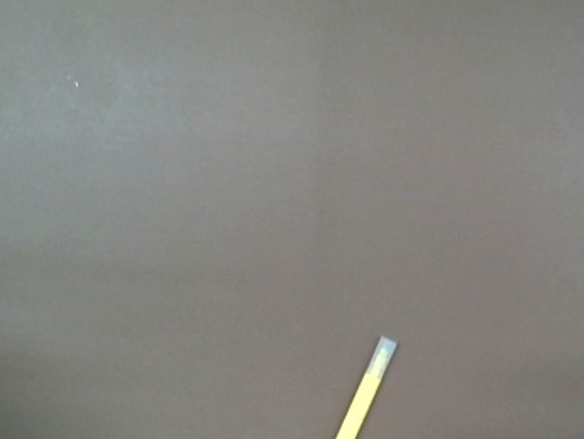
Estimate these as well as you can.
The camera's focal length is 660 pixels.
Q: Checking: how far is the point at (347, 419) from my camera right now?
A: ~22.6 inches
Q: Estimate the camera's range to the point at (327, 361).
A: ~22.8 inches
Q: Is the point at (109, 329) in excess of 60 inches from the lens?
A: no
